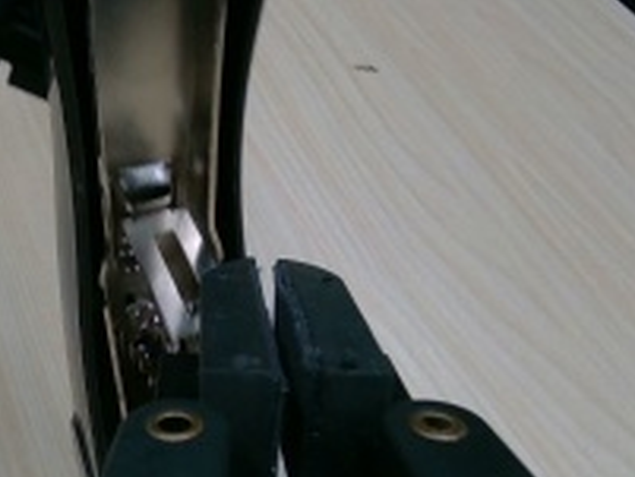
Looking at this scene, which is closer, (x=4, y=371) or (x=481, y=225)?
(x=4, y=371)

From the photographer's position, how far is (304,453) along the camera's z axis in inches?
3.00

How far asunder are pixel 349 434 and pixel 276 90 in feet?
1.099

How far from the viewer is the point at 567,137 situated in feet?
1.387

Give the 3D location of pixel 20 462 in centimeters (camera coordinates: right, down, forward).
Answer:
(-11.0, 8.4, 23.8)

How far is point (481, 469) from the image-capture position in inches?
2.56

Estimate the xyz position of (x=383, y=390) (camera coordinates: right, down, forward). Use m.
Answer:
(0.007, 0.016, 0.076)

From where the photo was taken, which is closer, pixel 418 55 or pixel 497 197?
pixel 497 197

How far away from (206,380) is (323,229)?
268mm

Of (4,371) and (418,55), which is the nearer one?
(4,371)

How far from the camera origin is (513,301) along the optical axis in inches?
13.43

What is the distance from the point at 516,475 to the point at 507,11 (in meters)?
0.468

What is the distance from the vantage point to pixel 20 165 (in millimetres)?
320

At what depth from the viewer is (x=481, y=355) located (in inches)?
12.55

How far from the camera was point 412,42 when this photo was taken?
17.51 inches

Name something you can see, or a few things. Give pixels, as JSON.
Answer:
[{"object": "metal staple channel", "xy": [153, 86]}]

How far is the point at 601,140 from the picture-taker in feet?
1.401

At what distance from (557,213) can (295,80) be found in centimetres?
15.8
